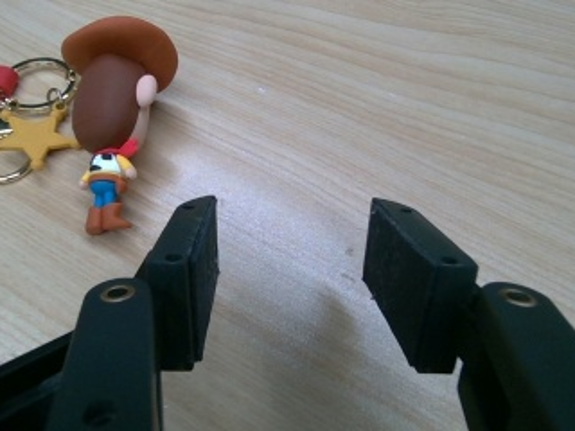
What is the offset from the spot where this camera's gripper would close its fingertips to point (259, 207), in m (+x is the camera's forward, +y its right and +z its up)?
(0.021, -0.010, 0.009)

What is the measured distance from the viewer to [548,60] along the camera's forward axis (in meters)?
0.19

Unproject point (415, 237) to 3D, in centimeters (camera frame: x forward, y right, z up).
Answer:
(8.1, 2.6, -0.5)

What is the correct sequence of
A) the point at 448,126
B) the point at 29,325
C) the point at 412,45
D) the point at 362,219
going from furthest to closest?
the point at 412,45 > the point at 448,126 > the point at 362,219 > the point at 29,325

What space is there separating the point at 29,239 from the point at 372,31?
171 mm

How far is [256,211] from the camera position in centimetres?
13.3

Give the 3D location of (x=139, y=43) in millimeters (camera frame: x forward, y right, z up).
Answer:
(127, -50, 58)

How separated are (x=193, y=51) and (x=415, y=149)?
0.10 m

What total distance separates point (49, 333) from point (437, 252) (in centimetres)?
10.4

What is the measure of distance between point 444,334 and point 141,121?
0.351 feet

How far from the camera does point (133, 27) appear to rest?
12.4 cm

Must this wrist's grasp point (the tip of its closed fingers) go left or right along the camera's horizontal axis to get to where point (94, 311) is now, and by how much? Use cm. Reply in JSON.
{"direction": "left", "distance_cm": 3.2}

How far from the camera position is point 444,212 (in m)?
0.14

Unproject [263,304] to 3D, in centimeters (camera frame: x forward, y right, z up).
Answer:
(11.7, -0.7, -2.7)

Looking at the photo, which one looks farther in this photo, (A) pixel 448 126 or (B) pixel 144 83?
(A) pixel 448 126

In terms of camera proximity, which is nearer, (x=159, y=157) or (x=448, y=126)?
(x=159, y=157)

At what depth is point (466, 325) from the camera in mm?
73

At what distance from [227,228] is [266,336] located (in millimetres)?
37

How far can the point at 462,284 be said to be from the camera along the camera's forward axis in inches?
2.85

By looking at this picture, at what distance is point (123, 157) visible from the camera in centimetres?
12.2

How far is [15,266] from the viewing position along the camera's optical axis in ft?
0.38

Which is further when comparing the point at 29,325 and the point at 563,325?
the point at 29,325

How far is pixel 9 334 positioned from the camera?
0.10 m

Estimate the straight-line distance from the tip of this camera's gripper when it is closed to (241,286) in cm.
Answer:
2.2

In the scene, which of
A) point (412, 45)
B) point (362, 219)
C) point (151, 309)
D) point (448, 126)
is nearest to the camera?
point (151, 309)

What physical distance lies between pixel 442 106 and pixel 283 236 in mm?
92

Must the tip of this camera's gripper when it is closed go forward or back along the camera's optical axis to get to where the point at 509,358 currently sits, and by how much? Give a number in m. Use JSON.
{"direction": "back", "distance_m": 0.055}
